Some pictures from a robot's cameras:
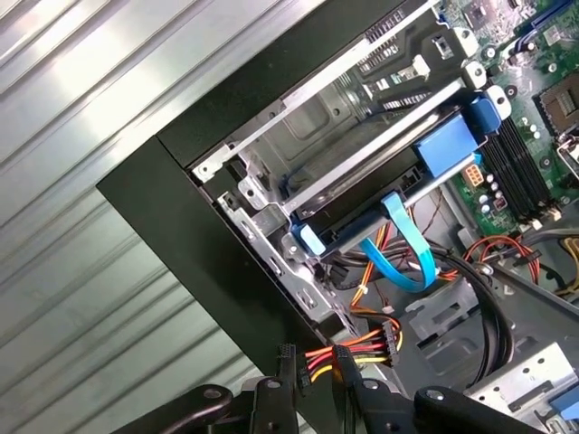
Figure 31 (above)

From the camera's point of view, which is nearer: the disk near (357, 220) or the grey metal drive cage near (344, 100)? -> disk
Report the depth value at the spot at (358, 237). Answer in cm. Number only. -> 19.6
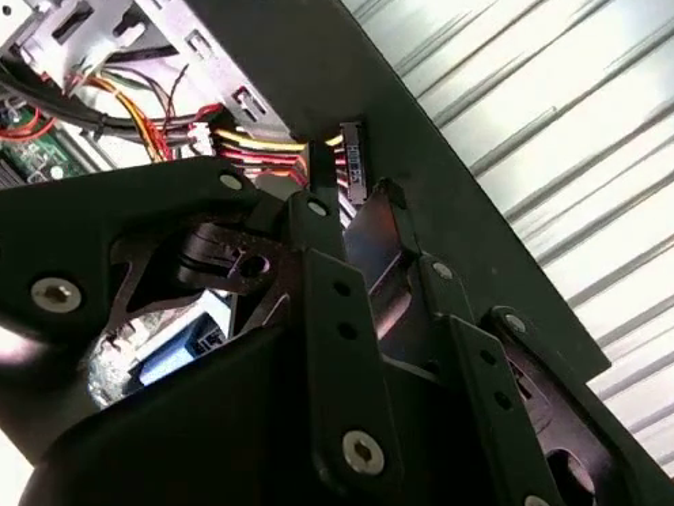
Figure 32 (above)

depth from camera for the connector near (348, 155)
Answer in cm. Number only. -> 16.5
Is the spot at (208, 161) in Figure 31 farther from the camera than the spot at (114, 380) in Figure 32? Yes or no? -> no
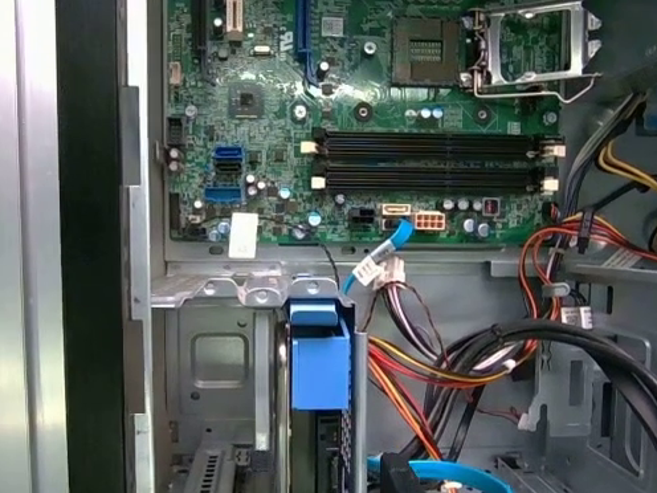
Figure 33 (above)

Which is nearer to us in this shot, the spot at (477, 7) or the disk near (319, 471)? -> disk near (319, 471)
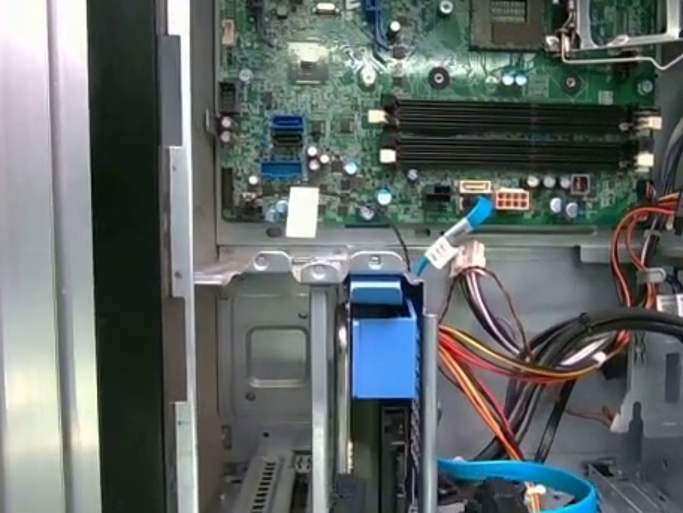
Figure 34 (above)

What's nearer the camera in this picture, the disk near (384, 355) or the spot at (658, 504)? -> disk near (384, 355)
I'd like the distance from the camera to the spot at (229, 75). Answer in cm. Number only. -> 32.4
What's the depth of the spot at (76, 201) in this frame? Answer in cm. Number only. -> 34.6
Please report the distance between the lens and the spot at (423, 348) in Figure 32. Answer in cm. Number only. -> 10.6
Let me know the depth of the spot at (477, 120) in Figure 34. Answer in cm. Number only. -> 32.0
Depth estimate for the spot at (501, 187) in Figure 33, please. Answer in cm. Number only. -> 33.5
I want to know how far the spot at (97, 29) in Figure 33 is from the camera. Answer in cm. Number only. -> 16.0
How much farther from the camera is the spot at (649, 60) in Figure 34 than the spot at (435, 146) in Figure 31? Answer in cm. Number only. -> 14.6
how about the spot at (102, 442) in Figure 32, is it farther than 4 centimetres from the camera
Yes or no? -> yes
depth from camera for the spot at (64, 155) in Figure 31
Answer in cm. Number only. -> 31.9
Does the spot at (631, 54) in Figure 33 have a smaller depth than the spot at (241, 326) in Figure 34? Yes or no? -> yes
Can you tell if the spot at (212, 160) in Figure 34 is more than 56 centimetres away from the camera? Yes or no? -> no
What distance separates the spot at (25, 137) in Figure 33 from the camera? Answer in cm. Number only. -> 32.2
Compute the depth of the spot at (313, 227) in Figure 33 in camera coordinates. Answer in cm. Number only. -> 32.4
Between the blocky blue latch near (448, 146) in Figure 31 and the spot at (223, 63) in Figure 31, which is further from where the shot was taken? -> spot at (223, 63) in Figure 31
